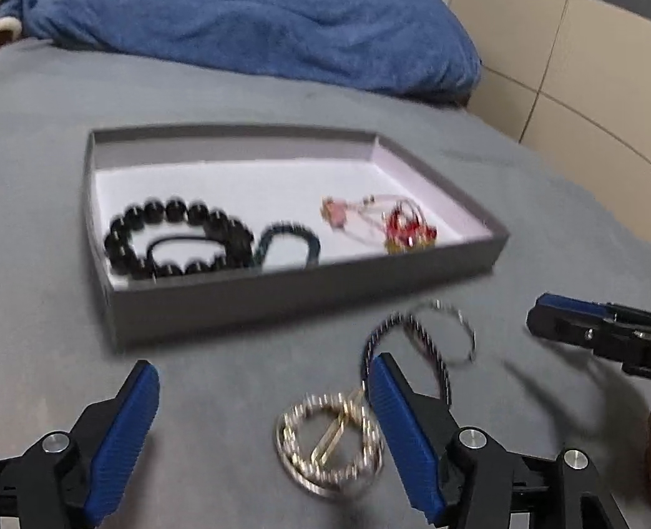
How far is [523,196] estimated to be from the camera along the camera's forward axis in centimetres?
54.5

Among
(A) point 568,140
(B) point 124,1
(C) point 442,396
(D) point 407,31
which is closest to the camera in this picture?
(C) point 442,396

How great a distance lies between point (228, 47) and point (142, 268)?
2.739 feet

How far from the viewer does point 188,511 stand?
10.7 cm

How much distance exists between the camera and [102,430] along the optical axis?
7.2 centimetres

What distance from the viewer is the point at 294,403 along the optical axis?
0.159 meters

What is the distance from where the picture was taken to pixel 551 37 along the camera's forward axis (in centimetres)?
121.5

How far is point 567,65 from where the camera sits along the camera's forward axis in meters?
1.184

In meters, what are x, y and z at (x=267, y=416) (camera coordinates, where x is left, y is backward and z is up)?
(0.023, -0.150, -0.063)

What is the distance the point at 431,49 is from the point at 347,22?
0.247m

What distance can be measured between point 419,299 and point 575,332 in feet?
0.342

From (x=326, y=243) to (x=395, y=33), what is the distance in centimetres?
94.2

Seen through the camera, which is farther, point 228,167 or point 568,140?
point 568,140

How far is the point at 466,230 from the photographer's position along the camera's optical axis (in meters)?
0.328

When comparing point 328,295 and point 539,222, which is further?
point 539,222

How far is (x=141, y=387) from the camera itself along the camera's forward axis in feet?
0.308

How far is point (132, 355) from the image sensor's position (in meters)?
0.151

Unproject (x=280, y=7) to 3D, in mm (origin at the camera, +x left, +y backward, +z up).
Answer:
(97, -891, 713)

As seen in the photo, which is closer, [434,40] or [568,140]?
[434,40]

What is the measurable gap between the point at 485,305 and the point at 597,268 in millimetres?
285

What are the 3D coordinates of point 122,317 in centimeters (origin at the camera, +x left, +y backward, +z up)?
(8.2, -14.1, -2.2)

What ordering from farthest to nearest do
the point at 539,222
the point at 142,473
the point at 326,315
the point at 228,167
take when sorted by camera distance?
the point at 539,222
the point at 228,167
the point at 326,315
the point at 142,473

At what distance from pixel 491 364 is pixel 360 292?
0.094m
